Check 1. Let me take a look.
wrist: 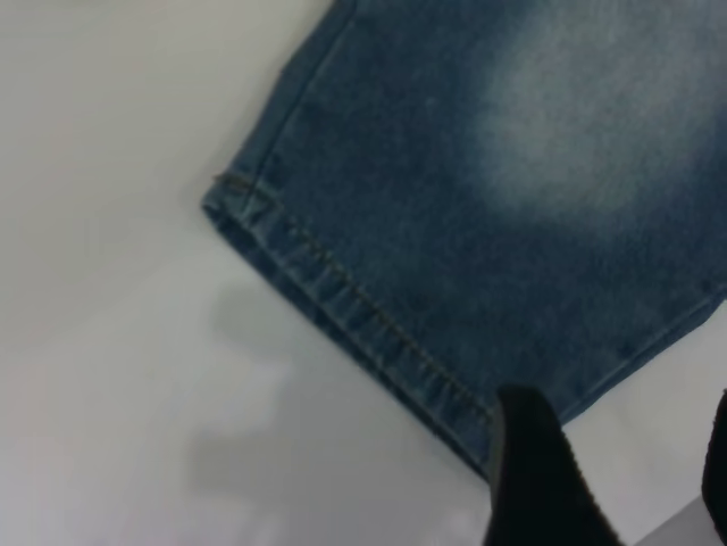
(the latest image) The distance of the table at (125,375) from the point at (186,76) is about 130 mm.
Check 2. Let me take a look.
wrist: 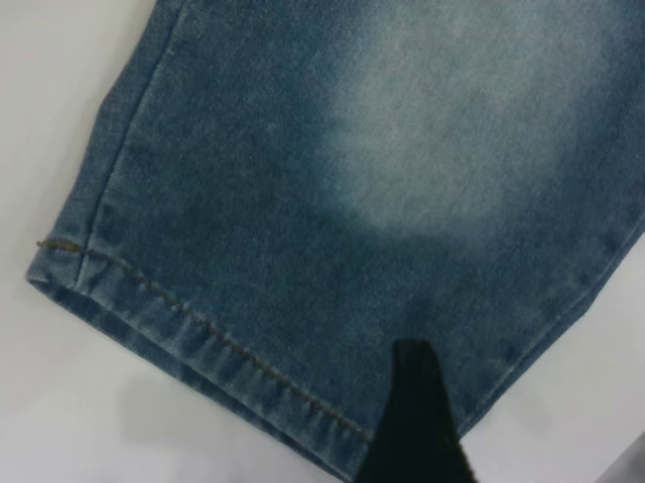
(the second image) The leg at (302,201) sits 249 mm from the camera.
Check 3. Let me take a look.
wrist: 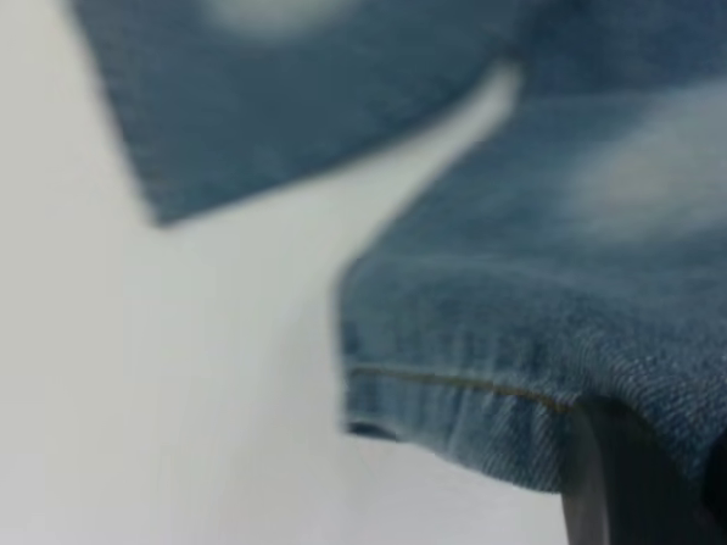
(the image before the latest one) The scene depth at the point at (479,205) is 260 mm.
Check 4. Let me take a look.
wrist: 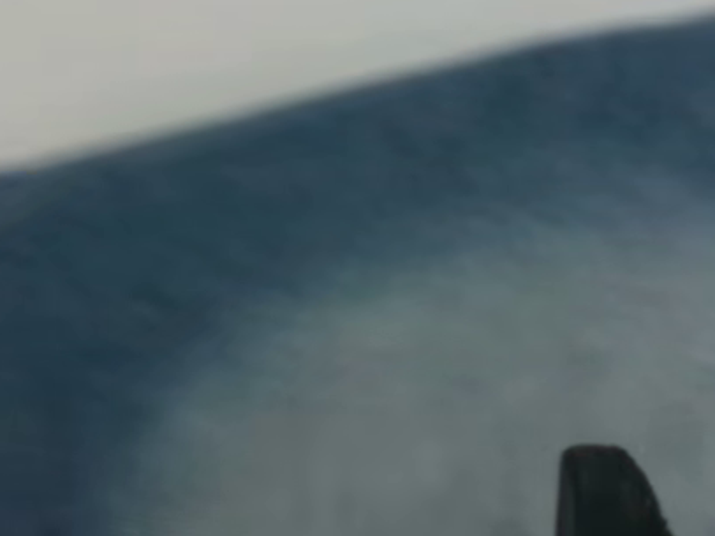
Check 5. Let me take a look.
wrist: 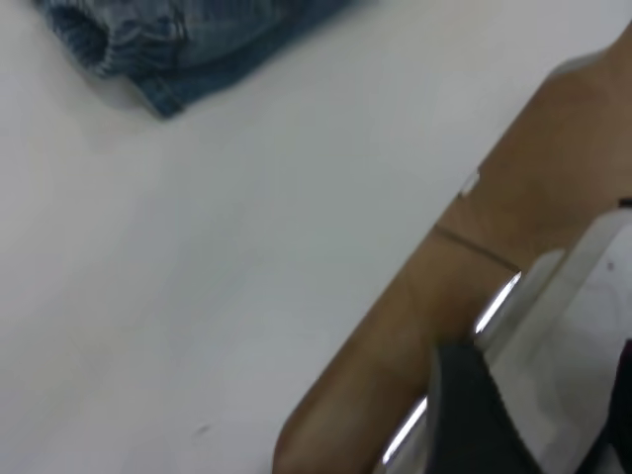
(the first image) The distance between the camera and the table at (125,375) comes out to 296 mm.
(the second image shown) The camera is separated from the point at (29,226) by 235 mm.
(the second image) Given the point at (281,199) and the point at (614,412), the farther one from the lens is the point at (614,412).
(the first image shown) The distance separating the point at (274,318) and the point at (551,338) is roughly 124 mm.
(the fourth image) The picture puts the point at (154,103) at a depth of 237 mm.
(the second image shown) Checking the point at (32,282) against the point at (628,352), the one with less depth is the point at (32,282).
